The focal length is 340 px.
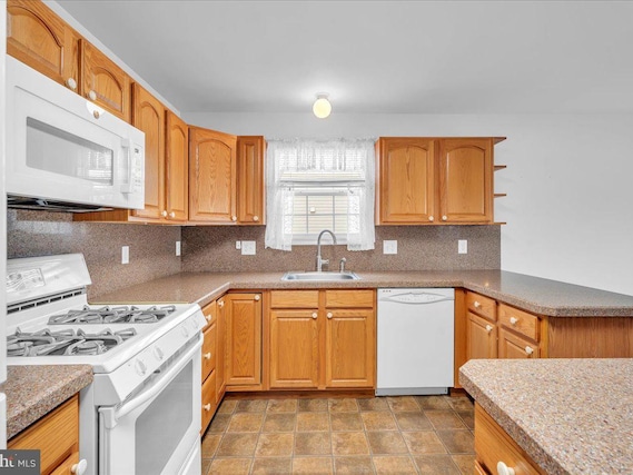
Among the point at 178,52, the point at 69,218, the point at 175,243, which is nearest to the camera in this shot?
the point at 69,218

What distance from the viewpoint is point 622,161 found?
3125mm

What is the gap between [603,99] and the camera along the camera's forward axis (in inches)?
110

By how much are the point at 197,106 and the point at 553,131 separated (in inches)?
127

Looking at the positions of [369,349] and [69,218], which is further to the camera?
[369,349]

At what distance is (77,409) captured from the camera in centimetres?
89

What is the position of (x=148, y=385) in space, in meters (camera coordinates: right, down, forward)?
(-0.55, 0.49, 1.13)

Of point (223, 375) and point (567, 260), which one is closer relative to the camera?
point (223, 375)

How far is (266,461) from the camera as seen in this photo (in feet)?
6.06

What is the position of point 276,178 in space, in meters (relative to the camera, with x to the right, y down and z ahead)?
(-0.35, -0.52, 2.99)

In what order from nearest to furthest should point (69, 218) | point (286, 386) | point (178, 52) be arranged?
point (69, 218)
point (178, 52)
point (286, 386)

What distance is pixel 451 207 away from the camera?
9.05 feet

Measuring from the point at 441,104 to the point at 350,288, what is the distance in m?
1.75

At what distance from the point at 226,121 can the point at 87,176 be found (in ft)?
6.89

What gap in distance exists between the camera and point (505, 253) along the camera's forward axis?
10.1 ft

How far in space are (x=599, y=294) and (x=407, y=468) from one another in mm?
1448

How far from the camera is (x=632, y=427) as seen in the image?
578 millimetres

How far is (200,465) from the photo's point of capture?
1698 mm

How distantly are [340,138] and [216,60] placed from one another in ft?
4.00

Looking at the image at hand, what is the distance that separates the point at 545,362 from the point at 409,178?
2.01 meters

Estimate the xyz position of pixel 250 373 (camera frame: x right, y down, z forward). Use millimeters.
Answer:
(-475, 986, 2473)

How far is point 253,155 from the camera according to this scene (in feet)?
9.10
